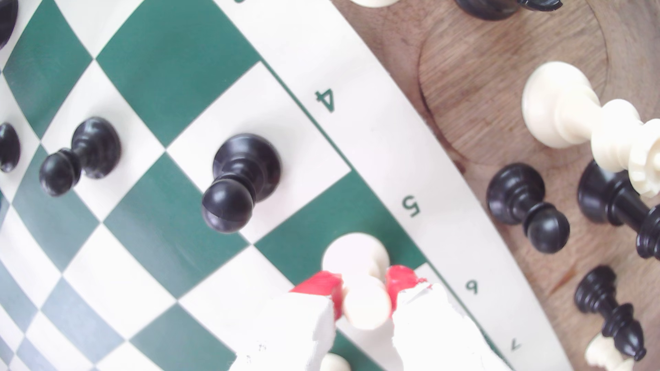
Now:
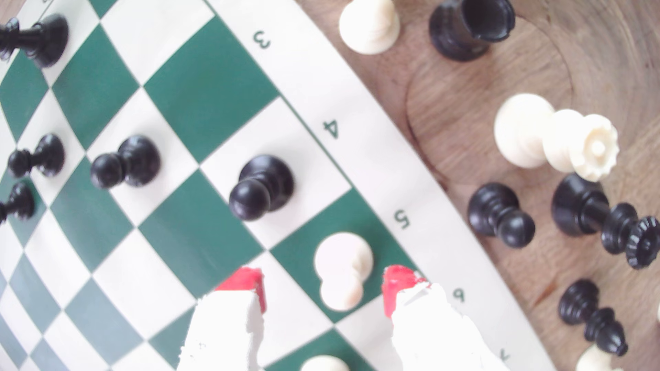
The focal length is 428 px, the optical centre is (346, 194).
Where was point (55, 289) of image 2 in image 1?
[28, 289]
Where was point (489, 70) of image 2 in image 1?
[518, 32]
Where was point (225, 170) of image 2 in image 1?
[197, 154]
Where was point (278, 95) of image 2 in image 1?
[259, 59]
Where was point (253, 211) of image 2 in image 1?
[233, 218]
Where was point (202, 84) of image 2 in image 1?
[164, 51]
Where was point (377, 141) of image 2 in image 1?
[383, 114]
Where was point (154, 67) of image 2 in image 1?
[108, 35]
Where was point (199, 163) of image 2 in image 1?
[165, 146]
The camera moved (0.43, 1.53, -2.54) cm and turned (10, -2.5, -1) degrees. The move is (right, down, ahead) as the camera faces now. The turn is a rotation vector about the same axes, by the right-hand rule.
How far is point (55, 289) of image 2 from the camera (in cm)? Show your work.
Match in image 1: (28, 289)
Lens distortion: too large to triangulate
Depth ≈ 14.8 cm
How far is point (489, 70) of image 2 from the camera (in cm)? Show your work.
Match in image 1: (518, 32)
Lens distortion: too large to triangulate
Depth ≈ 12.7 cm
